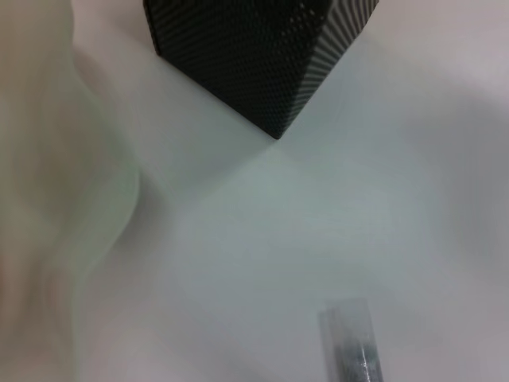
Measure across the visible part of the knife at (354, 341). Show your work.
Actual size: about 2.3 cm
Edge pixels: (322, 347), (374, 338)
Size in pixels = sqrt((374 - 322)^2 + (347 - 338)^2) = 53 px
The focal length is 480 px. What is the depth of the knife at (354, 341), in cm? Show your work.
Distance = focal length * actual size / size in pixels = 480 * 2.3 / 53 = 20.8 cm
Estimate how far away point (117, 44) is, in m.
0.232
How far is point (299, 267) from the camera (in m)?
0.214
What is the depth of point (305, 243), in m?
0.216
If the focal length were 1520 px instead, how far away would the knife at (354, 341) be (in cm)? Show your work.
Distance = focal length * actual size / size in pixels = 1520 * 2.3 / 53 = 66.0 cm
